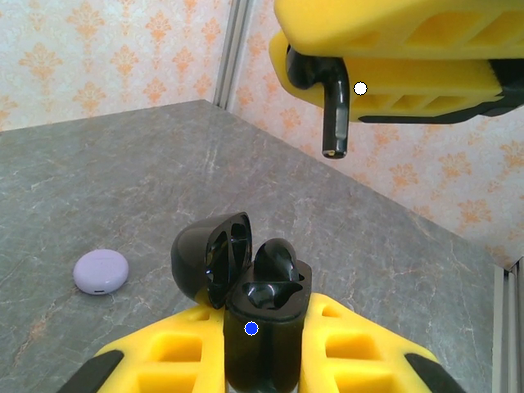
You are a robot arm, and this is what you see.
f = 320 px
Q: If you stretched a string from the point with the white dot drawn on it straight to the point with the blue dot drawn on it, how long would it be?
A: roughly 64 millimeters
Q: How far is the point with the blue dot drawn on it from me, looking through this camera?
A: roughly 71 millimeters
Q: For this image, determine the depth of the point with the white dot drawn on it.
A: roughly 82 millimeters
